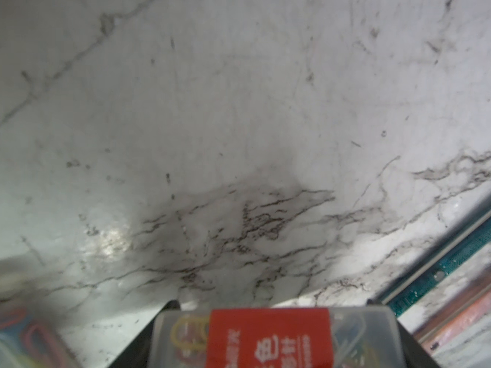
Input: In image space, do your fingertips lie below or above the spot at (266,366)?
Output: above
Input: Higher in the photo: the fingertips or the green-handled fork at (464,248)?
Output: the green-handled fork at (464,248)
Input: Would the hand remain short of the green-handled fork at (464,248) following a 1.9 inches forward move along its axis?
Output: no
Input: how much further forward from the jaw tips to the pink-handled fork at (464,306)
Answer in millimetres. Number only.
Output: 38
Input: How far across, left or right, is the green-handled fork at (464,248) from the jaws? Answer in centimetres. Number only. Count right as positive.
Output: 10.0
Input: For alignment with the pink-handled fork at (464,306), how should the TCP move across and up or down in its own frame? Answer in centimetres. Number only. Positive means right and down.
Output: (11.9, 4.9)
